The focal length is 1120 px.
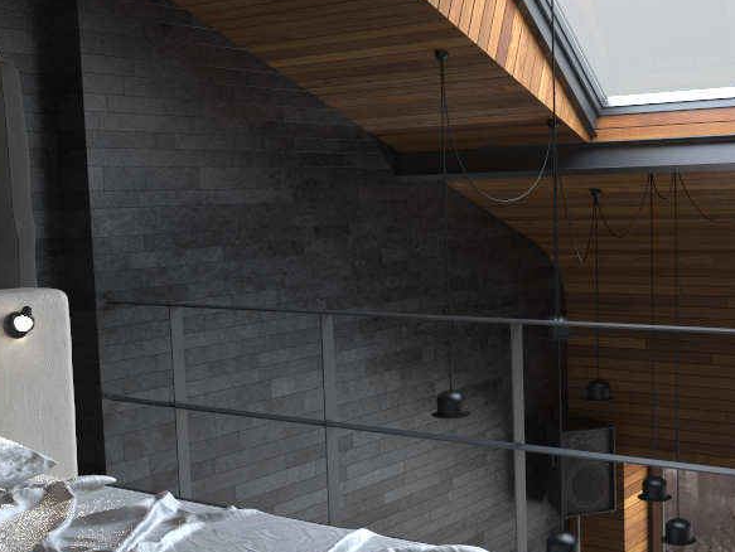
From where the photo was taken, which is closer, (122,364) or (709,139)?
(122,364)

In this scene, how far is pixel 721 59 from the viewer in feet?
19.3

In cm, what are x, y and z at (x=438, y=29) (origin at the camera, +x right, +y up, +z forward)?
(35, 121, 550)

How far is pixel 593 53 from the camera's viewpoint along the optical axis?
245 inches

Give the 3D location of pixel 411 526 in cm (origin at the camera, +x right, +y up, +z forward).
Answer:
(30, -169, 752)

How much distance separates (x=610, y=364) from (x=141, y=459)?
445 centimetres

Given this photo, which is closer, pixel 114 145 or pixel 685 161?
pixel 114 145

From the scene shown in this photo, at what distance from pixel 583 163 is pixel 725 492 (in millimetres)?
3759

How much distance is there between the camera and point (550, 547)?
5.03 meters

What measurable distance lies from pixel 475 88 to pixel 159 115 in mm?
1674

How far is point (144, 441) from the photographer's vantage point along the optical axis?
18.9 ft

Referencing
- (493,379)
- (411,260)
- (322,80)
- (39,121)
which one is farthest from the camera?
(493,379)

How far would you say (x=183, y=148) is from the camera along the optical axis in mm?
5920

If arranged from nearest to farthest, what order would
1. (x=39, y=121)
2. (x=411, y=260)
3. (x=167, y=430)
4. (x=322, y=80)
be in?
1. (x=39, y=121)
2. (x=167, y=430)
3. (x=322, y=80)
4. (x=411, y=260)

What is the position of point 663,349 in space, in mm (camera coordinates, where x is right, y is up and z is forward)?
(2326, -578, 8611)

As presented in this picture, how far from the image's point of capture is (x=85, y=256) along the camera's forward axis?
5.53 m

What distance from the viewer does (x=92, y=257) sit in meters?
5.49

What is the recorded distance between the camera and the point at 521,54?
5889 millimetres

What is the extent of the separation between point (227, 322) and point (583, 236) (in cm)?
323

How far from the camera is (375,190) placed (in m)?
7.15

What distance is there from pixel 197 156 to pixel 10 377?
2.58 meters

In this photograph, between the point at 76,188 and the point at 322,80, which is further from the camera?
the point at 322,80

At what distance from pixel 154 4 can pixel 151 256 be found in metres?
1.26
